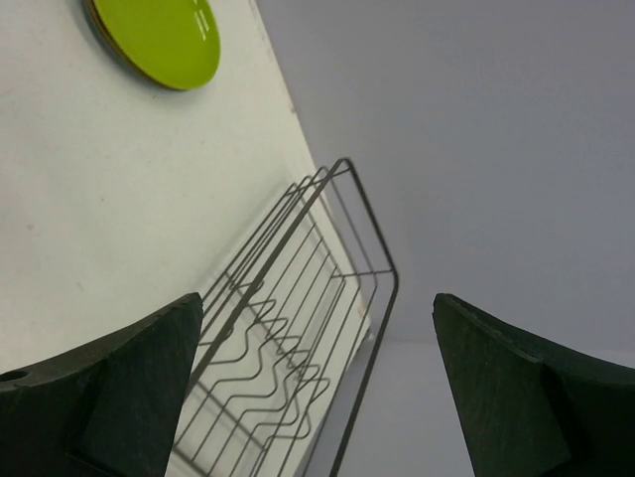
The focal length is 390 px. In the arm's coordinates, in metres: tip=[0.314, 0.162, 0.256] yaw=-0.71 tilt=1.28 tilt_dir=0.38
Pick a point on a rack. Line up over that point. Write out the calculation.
Rack: at (287, 338)
Where the gripper would land: (22, 308)
Error right in the image ≈ 0.331 m
Error up in the image ≈ -0.043 m
Image right, in the arm's axes = (cos(yaw), sin(yaw)) = (cos(-0.71), sin(-0.71)) = (0.758, -0.652)
Image up, in the arm's axes = (-sin(yaw), cos(yaw)) = (0.652, 0.758)
Move = error right × image right + error up × image up = 0.331 × (0.758, -0.652) + (-0.043) × (0.652, 0.758) = (0.223, -0.248) m
New position = tip + move = (0.314, 0.162) + (0.223, -0.248) = (0.537, -0.086) m
Distance to move = √(0.223² + (-0.248)²) = 0.334 m
Already lined up (within 0.02 m)? 0.334 ≥ 0.02, so no
